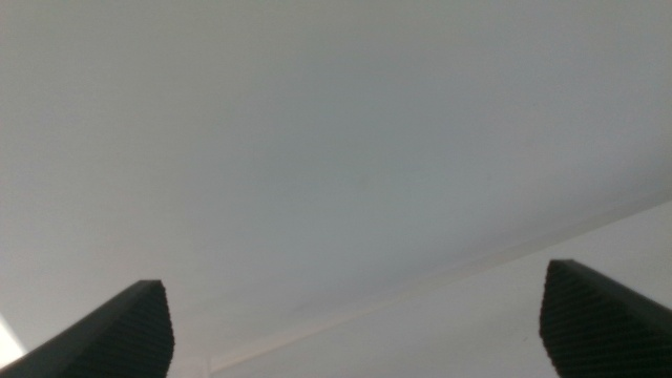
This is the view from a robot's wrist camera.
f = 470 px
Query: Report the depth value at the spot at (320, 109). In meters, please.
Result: about 0.552 meters
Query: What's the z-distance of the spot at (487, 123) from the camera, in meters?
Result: about 0.644 meters
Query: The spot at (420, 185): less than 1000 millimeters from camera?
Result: yes
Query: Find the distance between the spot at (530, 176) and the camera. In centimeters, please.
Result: about 70.6 centimeters
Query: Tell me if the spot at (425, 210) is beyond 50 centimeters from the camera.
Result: yes
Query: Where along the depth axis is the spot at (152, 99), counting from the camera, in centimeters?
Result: about 48.8 centimeters
